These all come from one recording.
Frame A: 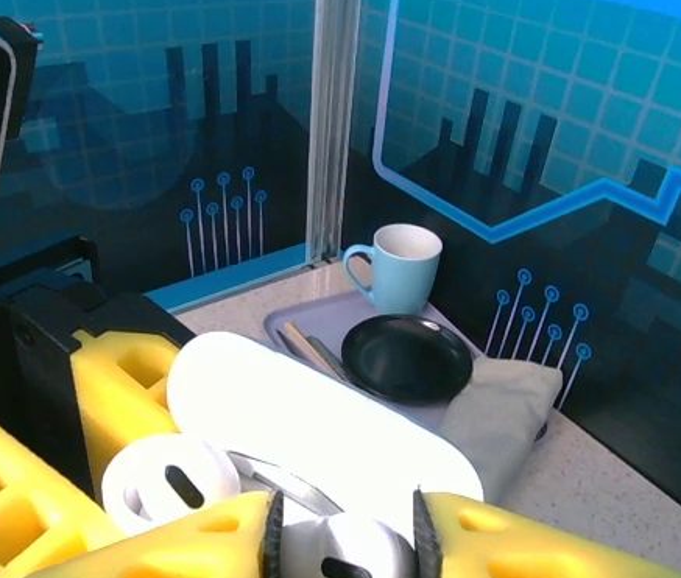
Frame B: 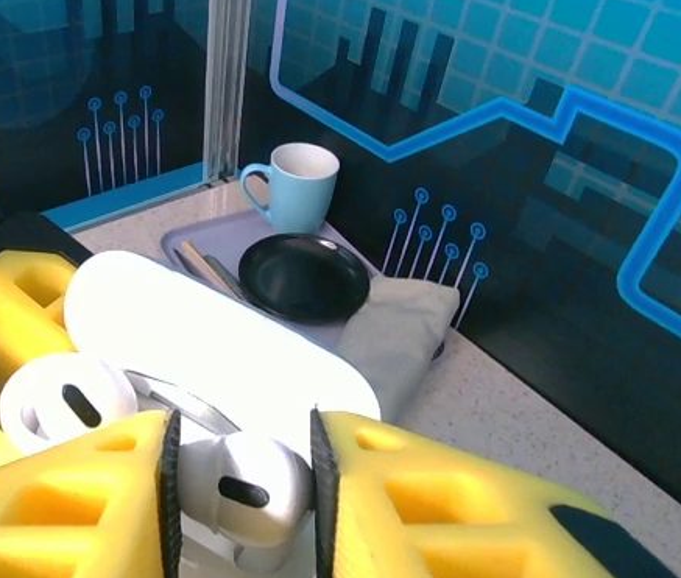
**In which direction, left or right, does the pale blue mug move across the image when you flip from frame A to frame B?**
left

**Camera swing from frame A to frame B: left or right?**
right

